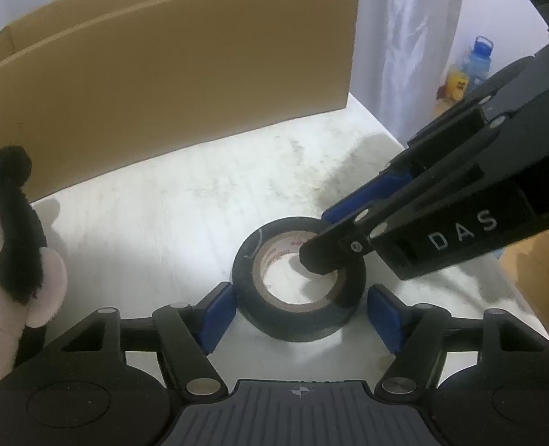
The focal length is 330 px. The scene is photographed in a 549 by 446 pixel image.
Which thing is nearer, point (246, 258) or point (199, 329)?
point (199, 329)

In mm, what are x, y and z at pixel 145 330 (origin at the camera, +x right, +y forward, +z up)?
(-40, 92, -33)

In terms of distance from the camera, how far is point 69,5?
29.3 cm

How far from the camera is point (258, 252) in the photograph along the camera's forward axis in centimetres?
14.4

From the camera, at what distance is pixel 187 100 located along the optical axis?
0.200m

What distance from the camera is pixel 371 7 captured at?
1.862 feet

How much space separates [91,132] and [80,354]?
0.563ft

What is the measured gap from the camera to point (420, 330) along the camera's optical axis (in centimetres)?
8.3

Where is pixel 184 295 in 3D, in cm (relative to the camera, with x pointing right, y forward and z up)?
(-4.7, 16.2, -3.7)

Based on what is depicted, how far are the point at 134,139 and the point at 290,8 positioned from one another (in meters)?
0.135

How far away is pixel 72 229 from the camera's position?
192 mm

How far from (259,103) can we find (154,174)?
3.52 inches

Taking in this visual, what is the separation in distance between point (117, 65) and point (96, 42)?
22 mm

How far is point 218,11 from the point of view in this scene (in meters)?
0.156

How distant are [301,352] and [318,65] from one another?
0.182 m

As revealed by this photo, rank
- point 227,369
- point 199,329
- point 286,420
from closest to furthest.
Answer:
point 286,420
point 199,329
point 227,369

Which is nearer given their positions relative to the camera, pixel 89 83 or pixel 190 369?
pixel 190 369

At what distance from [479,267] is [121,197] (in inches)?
9.08

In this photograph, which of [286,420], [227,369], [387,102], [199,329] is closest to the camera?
[286,420]

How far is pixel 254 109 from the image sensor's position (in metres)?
0.223

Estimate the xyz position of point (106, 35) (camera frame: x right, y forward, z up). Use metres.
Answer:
(-0.097, 0.144, 0.103)

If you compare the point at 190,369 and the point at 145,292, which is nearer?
the point at 190,369

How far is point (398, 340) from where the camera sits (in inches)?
3.93
